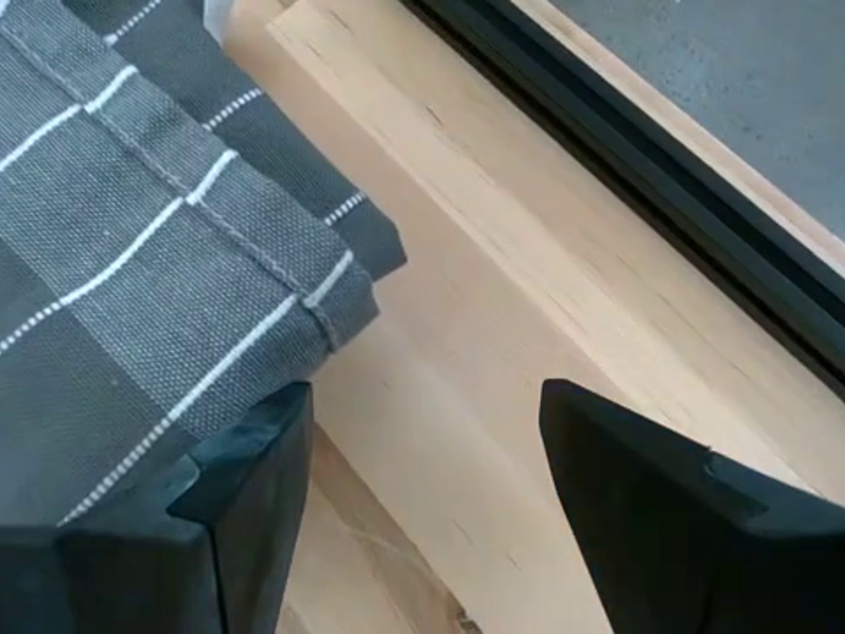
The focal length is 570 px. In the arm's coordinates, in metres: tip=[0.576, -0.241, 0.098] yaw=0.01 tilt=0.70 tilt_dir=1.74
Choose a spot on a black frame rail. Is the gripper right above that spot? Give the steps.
Black frame rail: pixel (659, 143)
Where the gripper would land: (439, 457)
Error right in the picture ≈ 0.082 m
Error up in the picture ≈ 0.106 m
Picture right, in the arm's axes = (cos(yaw), sin(yaw)) = (cos(0.01), sin(0.01)) = (1.000, 0.010)
Picture up, in the arm's axes = (-sin(yaw), cos(yaw)) = (-0.010, 1.000)
Move = error right × picture right + error up × picture up = 0.082 × (1.000, 0.010) + 0.106 × (-0.010, 1.000) = (0.081, 0.107) m
Target = tip + move = (0.576, -0.241) + (0.081, 0.107) = (0.657, -0.134) m
Length of the move = √(0.081² + 0.107²) = 0.134 m
Lined up (within 0.02 m)? 0.134 ≥ 0.02, so no
